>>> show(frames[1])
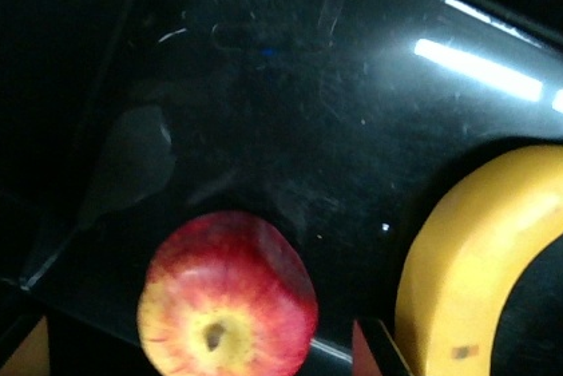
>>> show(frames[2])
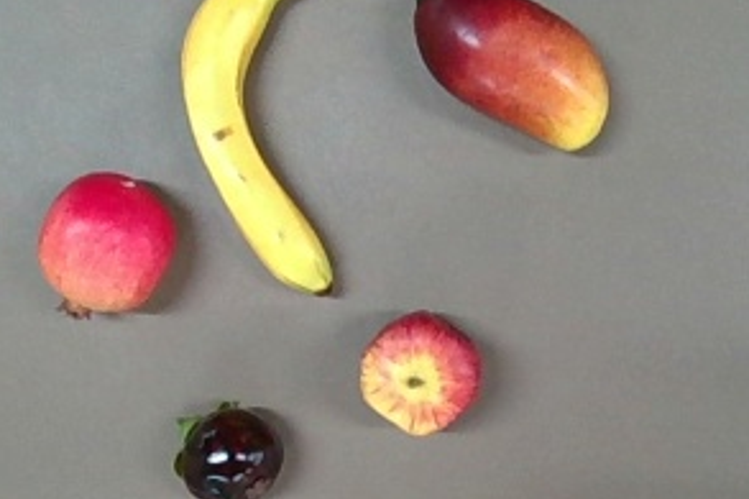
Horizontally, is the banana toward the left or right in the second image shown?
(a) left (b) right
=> a
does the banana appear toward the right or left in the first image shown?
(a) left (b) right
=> b
